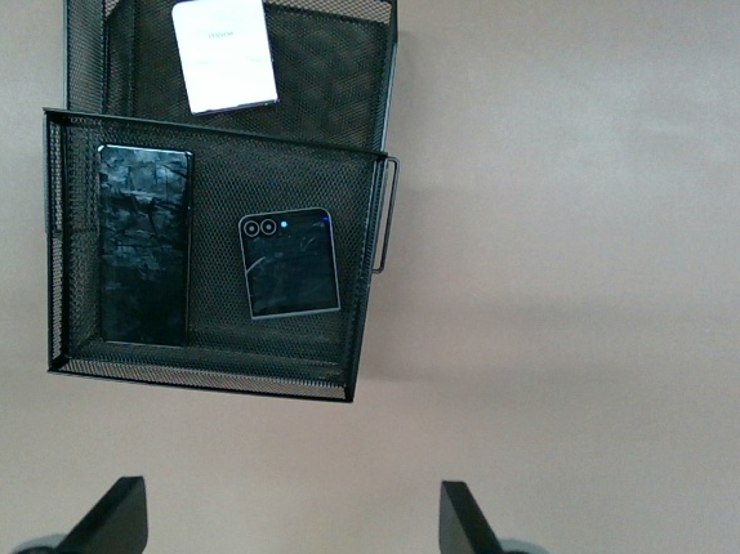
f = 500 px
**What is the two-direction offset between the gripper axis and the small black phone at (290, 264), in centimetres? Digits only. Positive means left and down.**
1.8, -6.9

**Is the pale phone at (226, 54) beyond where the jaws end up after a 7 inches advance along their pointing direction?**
Yes

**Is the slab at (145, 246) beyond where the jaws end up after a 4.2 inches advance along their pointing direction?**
Yes

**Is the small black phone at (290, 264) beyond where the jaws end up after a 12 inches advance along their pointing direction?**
No

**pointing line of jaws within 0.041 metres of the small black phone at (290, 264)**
No

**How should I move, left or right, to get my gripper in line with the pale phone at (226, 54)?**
left

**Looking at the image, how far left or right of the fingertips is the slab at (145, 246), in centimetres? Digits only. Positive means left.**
13.5

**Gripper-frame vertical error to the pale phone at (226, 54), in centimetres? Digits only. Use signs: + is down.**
-25.3

